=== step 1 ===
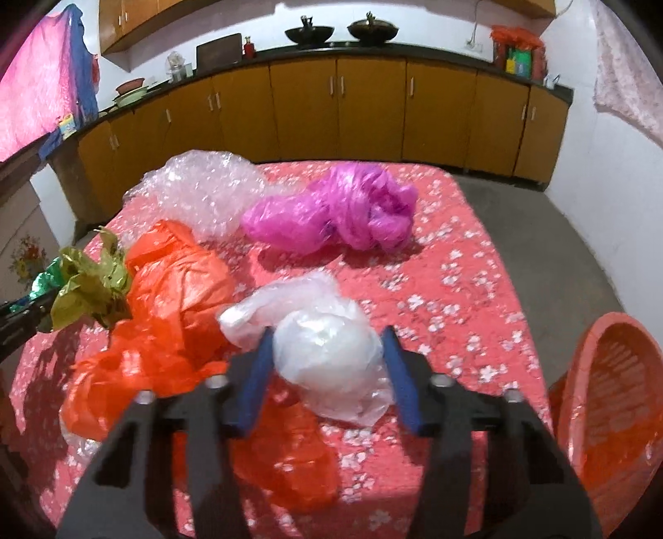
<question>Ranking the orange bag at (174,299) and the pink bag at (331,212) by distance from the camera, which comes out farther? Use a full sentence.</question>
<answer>Of the orange bag at (174,299) and the pink bag at (331,212), the one with the larger depth is the pink bag.</answer>
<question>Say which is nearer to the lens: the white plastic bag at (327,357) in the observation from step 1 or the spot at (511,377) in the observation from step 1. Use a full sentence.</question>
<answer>Between the white plastic bag at (327,357) in the observation from step 1 and the spot at (511,377) in the observation from step 1, the lens is nearest to the white plastic bag at (327,357) in the observation from step 1.</answer>
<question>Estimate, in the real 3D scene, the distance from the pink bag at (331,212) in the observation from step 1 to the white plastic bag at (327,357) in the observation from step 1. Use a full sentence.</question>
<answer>Between the pink bag at (331,212) in the observation from step 1 and the white plastic bag at (327,357) in the observation from step 1, the distance is 4.6 inches.</answer>
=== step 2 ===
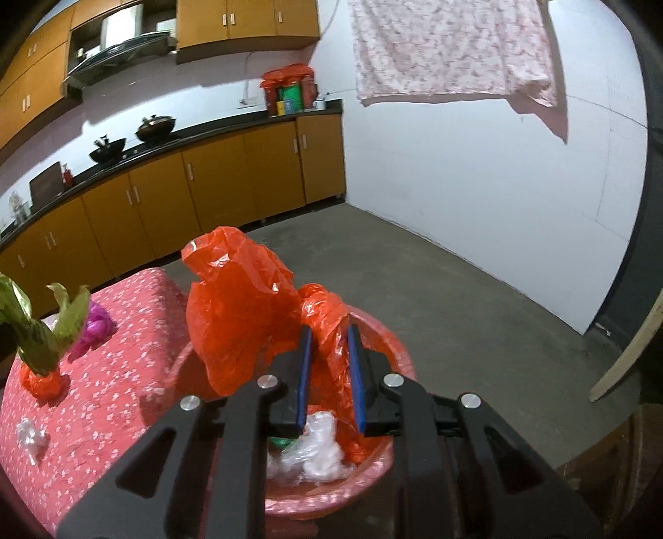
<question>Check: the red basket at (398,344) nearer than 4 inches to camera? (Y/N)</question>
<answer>N.</answer>
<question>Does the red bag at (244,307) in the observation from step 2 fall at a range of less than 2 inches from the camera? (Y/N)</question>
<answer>N.</answer>
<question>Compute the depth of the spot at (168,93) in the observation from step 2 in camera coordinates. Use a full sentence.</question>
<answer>The distance from the camera to the spot at (168,93) in the observation from step 2 is 52.5 inches.</answer>
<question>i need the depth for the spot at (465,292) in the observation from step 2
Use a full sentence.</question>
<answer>Judging by eye, the spot at (465,292) in the observation from step 2 is 41.1 inches from the camera.</answer>
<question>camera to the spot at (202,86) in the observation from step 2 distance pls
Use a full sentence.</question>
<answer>The spot at (202,86) in the observation from step 2 has a depth from the camera of 57.6 inches.</answer>
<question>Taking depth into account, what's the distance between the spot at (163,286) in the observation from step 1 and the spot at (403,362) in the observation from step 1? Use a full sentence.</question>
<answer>The segment joining the spot at (163,286) in the observation from step 1 and the spot at (403,362) in the observation from step 1 has a length of 5.0 inches.</answer>
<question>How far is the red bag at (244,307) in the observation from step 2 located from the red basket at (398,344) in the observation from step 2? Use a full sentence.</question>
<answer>The distance from the red bag at (244,307) in the observation from step 2 to the red basket at (398,344) in the observation from step 2 is 8.4 inches.</answer>
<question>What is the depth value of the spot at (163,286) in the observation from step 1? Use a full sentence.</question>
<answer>Along the camera's viewing axis, the spot at (163,286) in the observation from step 1 is 4.7 inches out.</answer>
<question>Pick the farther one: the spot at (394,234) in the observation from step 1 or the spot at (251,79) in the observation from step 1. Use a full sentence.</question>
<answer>As for the spot at (394,234) in the observation from step 1 and the spot at (251,79) in the observation from step 1, the farther away is the spot at (251,79) in the observation from step 1.</answer>
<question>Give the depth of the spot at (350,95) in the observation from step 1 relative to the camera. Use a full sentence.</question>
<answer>The distance between the camera and the spot at (350,95) in the observation from step 1 comes out to 45.9 inches.</answer>
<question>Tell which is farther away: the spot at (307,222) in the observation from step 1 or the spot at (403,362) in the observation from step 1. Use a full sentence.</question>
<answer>Of the spot at (307,222) in the observation from step 1 and the spot at (403,362) in the observation from step 1, the more remote from the camera is the spot at (307,222) in the observation from step 1.</answer>
